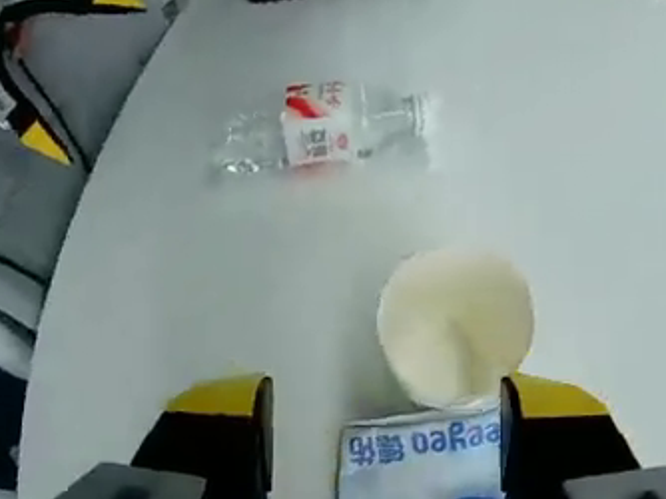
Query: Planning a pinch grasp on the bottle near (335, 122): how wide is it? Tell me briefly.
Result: About 2.2 inches.
